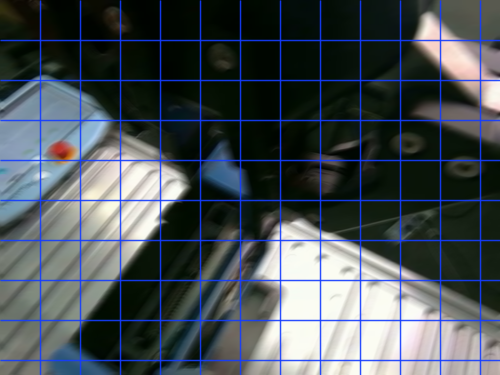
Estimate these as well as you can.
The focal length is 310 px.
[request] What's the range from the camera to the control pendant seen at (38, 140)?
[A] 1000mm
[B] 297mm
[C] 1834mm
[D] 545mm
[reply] D
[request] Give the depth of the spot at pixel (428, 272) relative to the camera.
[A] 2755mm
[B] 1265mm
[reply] B
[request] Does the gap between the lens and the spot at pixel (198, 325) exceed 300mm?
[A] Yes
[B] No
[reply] B
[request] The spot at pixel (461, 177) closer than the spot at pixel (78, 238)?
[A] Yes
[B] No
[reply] A
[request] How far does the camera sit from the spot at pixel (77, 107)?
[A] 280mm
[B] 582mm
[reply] B
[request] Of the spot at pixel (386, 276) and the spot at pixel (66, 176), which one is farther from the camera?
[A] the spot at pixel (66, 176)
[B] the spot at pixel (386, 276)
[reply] A
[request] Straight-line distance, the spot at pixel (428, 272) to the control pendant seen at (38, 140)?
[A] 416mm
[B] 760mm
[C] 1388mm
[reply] C
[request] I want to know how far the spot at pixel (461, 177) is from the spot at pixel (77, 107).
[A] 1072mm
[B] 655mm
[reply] B
